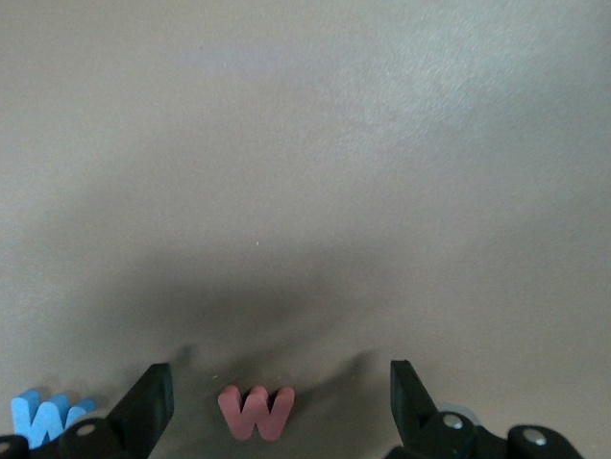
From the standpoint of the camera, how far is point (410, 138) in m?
0.17

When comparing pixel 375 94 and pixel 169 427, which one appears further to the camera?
pixel 169 427

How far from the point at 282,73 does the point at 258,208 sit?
6.2cm

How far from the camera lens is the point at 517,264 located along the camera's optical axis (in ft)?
0.55

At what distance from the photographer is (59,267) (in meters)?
0.18

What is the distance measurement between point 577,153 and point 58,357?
0.27m

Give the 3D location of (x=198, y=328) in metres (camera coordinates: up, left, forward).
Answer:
(-0.049, 0.052, 0.182)

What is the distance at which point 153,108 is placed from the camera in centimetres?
17.2

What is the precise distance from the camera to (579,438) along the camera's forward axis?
17.7cm

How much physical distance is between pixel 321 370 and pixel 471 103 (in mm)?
141

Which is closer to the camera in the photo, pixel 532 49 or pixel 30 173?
pixel 532 49

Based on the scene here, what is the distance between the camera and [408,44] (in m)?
0.16

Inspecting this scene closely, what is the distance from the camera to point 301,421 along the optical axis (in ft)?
0.60

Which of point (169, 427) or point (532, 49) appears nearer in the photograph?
point (532, 49)

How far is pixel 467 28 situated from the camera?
160mm

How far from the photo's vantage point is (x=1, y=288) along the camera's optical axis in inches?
7.32

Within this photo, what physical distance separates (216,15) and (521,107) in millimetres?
141

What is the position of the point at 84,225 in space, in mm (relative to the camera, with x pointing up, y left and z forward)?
(2, 108, 180)

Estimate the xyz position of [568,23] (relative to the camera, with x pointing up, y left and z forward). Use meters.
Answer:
(0.087, -0.111, 0.156)

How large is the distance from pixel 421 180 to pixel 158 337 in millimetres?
147

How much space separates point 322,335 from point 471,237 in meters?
0.08
